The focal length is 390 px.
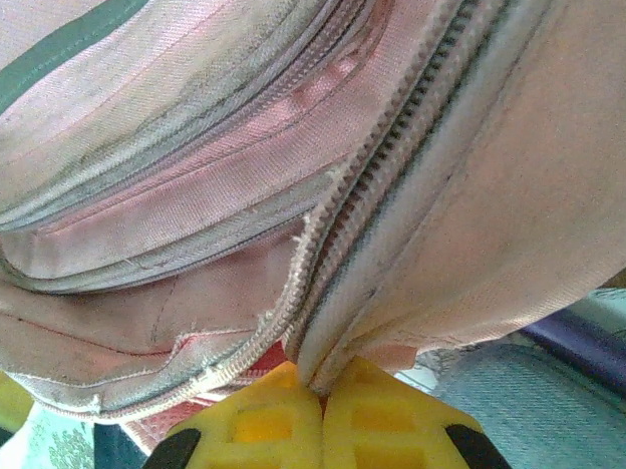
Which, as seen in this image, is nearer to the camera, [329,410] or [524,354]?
[329,410]

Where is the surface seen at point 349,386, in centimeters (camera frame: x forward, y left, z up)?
(7.6, -0.7, -3.0)

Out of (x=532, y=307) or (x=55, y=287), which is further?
(x=55, y=287)

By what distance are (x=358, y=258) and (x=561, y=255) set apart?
2.37 inches

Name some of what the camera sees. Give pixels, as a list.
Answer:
- zipper teeth [394, 133]

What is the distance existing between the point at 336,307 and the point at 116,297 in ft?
0.32

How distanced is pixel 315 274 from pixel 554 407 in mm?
91

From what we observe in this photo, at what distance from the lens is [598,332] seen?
125 mm

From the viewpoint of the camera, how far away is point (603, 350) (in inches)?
4.77

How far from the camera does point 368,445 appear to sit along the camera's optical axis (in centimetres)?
5.9

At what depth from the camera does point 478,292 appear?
98mm

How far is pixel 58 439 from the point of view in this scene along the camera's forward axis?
30.9 cm

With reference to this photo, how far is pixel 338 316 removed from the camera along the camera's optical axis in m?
0.08

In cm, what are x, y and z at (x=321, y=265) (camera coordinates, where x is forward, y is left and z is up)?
(7.8, -0.2, -0.6)

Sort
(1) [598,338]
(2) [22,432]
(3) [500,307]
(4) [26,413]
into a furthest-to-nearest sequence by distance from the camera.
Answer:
1. (2) [22,432]
2. (4) [26,413]
3. (1) [598,338]
4. (3) [500,307]

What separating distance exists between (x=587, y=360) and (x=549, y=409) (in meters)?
0.02

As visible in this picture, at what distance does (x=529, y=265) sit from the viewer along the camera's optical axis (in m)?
0.10

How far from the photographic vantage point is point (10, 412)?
185 mm
